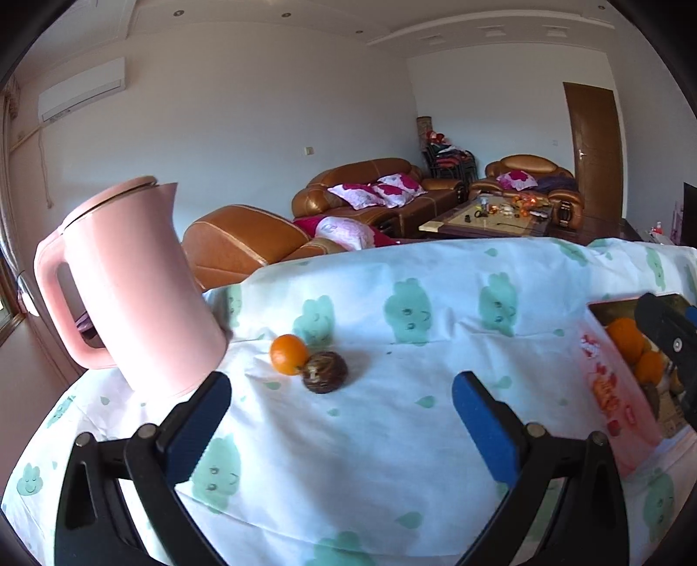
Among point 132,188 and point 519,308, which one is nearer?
point 132,188

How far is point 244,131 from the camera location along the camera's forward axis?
195.6cm

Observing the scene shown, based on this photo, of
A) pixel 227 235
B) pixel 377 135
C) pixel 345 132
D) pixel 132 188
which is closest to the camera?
pixel 132 188

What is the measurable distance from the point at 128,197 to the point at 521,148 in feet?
14.65

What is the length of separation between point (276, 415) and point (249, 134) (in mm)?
2531

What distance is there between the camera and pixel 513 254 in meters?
0.23

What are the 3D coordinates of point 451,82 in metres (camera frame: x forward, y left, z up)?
(2.932, -1.777, 3.457)

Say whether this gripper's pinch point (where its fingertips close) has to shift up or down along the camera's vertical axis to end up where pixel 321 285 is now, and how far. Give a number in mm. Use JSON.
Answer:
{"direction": "up", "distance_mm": 48}

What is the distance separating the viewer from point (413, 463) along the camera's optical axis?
0.14m

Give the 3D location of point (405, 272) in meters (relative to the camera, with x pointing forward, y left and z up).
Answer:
(0.254, -0.063, 0.025)

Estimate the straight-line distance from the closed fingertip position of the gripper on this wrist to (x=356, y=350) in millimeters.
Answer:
119

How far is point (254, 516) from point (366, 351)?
17.1cm

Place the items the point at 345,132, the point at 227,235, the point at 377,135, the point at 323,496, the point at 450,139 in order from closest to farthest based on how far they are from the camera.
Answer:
the point at 323,496 → the point at 227,235 → the point at 345,132 → the point at 377,135 → the point at 450,139

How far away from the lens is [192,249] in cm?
137.8

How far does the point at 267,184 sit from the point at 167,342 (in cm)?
240.0

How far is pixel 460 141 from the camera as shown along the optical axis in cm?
343.1

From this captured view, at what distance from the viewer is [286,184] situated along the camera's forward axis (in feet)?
7.95

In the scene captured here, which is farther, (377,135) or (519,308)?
(377,135)

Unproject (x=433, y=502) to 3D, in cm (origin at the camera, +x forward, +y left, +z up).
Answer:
(11.2, -5.3, -11.7)

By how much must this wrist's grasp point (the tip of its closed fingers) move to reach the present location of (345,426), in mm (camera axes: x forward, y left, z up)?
(46, -4, -58)

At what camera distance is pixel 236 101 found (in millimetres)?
1799

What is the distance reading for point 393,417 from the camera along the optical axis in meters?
0.18

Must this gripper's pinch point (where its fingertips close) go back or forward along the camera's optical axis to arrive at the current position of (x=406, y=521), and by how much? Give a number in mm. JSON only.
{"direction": "back", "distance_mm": 25}

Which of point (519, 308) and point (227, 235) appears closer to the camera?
point (519, 308)

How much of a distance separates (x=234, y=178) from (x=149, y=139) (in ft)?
2.86

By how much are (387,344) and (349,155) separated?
314.9 centimetres

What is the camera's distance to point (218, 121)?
1763 millimetres
